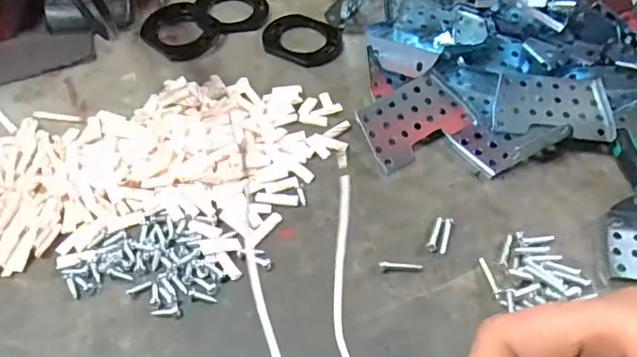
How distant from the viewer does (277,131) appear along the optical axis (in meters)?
0.345

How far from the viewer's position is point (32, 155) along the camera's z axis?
0.321 meters

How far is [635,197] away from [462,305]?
0.126 metres

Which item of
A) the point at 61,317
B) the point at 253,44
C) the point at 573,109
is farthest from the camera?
the point at 253,44

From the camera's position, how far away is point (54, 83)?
369 millimetres

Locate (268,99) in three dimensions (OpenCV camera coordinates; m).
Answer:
(-0.033, -0.053, 0.362)

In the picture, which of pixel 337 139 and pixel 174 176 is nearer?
pixel 174 176

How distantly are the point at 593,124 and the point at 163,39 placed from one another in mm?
298

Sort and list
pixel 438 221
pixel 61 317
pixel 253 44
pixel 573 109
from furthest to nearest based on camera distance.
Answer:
pixel 253 44 → pixel 573 109 → pixel 438 221 → pixel 61 317

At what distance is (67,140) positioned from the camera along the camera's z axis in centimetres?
33.4

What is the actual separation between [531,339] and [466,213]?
15.5 cm

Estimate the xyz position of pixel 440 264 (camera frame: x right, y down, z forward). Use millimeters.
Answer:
(65, 46, 293)

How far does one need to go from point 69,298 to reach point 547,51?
0.318 meters

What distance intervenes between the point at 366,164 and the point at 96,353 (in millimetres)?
180

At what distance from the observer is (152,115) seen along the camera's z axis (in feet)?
1.141

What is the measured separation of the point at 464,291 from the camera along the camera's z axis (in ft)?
0.930

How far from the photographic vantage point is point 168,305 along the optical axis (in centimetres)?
27.0

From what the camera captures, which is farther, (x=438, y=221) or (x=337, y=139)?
(x=337, y=139)

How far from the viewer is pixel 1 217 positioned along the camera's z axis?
0.291m

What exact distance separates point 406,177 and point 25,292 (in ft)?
0.713

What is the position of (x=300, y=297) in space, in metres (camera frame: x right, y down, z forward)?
(-0.009, 0.060, 0.277)

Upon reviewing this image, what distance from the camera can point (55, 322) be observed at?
10.37 inches
